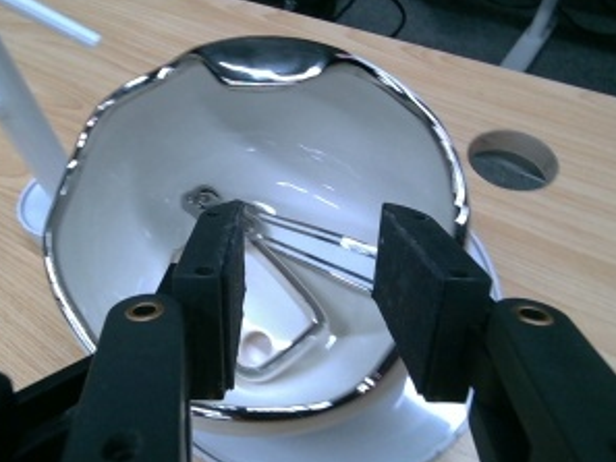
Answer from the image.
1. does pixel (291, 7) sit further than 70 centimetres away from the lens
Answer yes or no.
Yes
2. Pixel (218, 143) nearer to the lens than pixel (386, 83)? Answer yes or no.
No
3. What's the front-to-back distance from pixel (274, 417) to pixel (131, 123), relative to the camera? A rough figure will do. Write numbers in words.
Four centimetres
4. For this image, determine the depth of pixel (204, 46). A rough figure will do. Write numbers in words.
Fourteen centimetres
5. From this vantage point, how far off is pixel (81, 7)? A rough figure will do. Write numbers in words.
Thirty-nine centimetres
